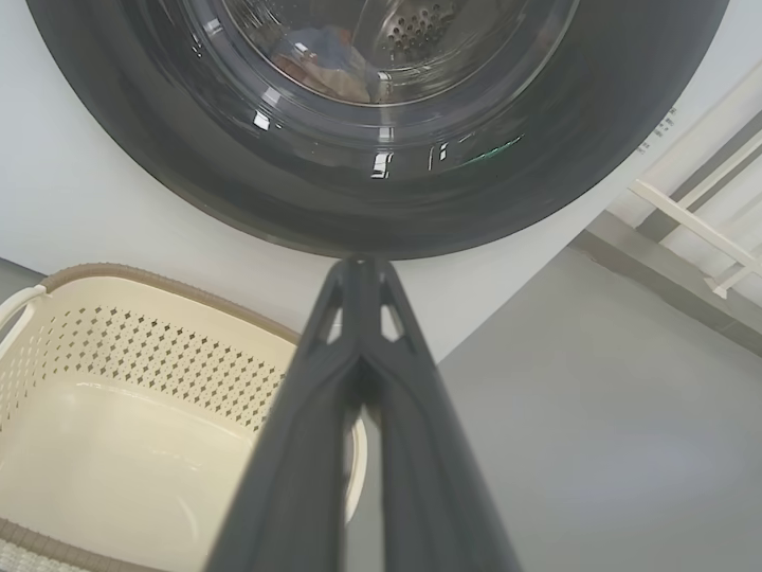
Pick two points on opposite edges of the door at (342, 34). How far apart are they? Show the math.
True size ≈ 47.6 cm
Endpoints: (41, 34), (714, 34)
Size in the image = 714 − 41 = 673 px
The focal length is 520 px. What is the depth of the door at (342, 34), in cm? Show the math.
Depth = focal length × true size ÷ size in the image = 520 × 47.6 ÷ 673 = 36.8 cm
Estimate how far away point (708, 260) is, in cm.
185.1
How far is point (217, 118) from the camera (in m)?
0.41
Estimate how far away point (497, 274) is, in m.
0.54
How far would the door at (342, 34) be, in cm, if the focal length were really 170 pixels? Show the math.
Depth = focal length × true size ÷ size in the image = 170 × 47.6 ÷ 673 = 12.0 cm
